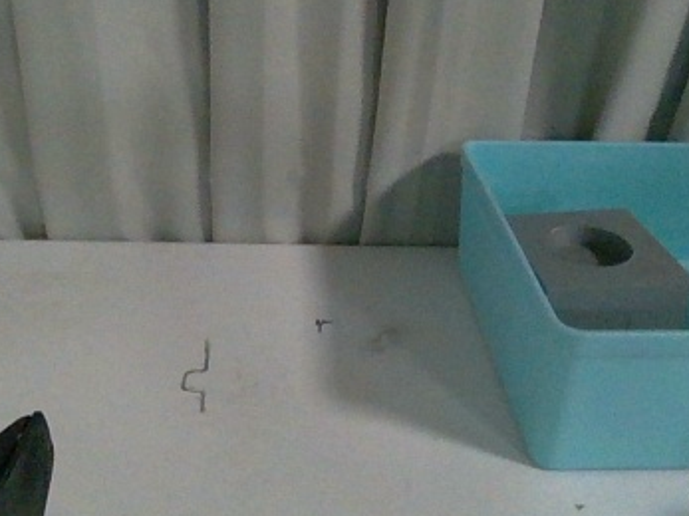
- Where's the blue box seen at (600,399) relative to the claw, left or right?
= right
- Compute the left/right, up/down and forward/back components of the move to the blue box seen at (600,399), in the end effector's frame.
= Right by 15.5 centimeters, down by 19.9 centimeters and forward by 24.0 centimeters.
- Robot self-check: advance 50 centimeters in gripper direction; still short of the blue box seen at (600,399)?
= No.
